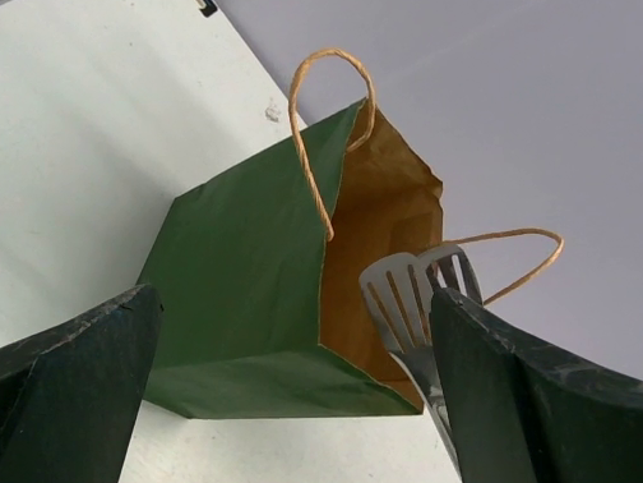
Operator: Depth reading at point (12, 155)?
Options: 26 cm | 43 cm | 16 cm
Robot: 43 cm
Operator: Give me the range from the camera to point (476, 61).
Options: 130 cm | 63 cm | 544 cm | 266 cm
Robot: 63 cm
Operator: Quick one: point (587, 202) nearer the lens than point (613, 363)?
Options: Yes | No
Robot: Yes
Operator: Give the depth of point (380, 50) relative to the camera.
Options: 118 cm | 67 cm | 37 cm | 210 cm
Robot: 67 cm
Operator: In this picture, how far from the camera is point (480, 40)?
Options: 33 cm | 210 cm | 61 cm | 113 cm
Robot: 61 cm
